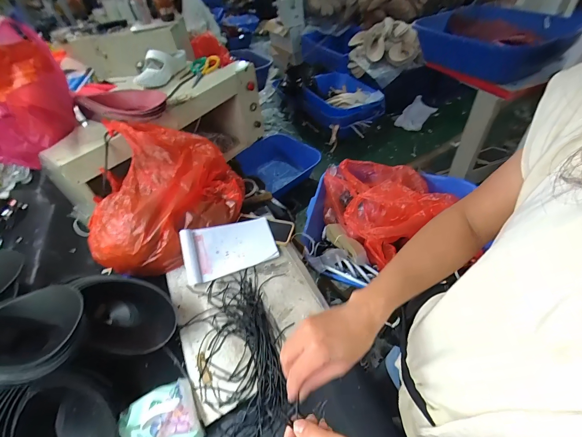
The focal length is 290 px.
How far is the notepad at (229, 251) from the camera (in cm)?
72.1
